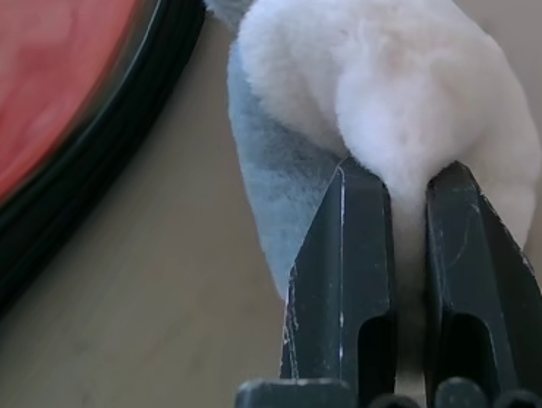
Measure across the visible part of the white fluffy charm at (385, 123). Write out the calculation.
True span ≈ 6.2 cm
Edges: (240, 161), (521, 89)
Apparent span = sqrt((521 - 240)^2 + (161 - 89)^2) = 290 px
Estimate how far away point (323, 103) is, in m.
0.12
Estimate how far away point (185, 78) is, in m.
0.18
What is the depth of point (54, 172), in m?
0.15
